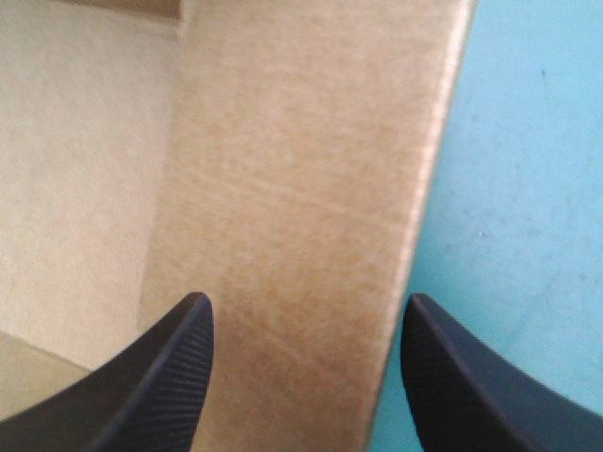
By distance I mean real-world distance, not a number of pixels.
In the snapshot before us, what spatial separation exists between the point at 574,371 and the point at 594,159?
0.300 ft

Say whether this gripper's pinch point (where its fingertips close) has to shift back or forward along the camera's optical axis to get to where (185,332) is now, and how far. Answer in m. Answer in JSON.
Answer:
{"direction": "back", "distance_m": 0.025}

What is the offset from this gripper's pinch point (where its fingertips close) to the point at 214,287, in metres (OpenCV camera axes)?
(-0.028, -0.006, 0.023)

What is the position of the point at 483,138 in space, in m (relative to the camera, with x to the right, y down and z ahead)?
(0.085, -0.030, 0.217)

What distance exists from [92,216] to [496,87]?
213 mm

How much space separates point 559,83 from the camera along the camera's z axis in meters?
0.212

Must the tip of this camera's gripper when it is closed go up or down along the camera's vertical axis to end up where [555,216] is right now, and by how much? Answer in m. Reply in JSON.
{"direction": "up", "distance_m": 0.027}

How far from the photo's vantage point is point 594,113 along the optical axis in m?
0.207

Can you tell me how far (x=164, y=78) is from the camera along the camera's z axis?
24.7 centimetres

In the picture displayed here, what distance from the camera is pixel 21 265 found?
0.259 m

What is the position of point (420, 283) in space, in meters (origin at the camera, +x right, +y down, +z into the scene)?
(0.056, 0.037, 0.216)

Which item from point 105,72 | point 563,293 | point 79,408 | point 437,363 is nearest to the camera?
point 79,408

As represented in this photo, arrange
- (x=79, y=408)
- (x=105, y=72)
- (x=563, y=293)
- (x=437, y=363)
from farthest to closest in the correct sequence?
(x=105, y=72), (x=563, y=293), (x=437, y=363), (x=79, y=408)

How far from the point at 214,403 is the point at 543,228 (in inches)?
6.16

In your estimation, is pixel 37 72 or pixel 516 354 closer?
pixel 516 354

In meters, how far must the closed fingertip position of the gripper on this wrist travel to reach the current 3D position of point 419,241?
0.111

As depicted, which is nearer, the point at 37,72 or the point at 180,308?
the point at 180,308

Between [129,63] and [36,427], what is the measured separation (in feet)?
0.734

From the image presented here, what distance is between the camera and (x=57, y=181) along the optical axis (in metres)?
0.258

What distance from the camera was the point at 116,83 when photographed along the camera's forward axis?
0.254 meters

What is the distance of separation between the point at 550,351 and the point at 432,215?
0.076 m

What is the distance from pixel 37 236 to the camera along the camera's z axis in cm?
25.8

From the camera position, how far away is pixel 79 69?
0.852 ft

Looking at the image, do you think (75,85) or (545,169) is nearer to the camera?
(545,169)

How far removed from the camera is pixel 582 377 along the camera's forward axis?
0.649 ft

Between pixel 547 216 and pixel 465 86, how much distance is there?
2.75 inches

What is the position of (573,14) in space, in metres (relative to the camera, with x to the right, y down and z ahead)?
(0.124, -0.086, 0.214)
